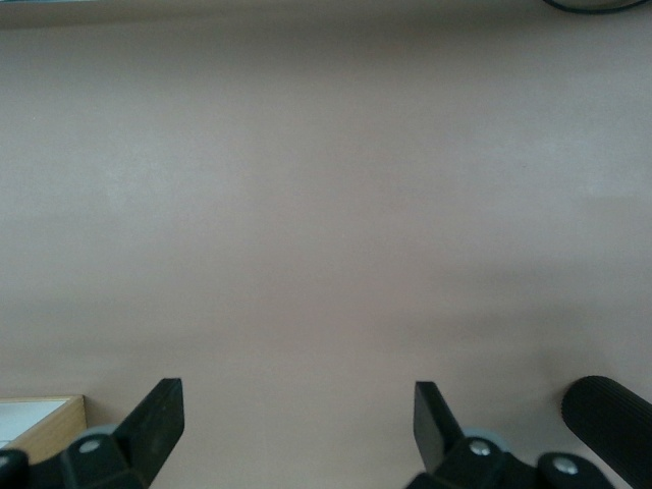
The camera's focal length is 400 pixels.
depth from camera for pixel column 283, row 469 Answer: 58.5 cm
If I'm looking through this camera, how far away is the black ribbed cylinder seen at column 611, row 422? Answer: 47.7 cm
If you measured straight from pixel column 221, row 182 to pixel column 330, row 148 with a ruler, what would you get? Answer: 15.9 cm
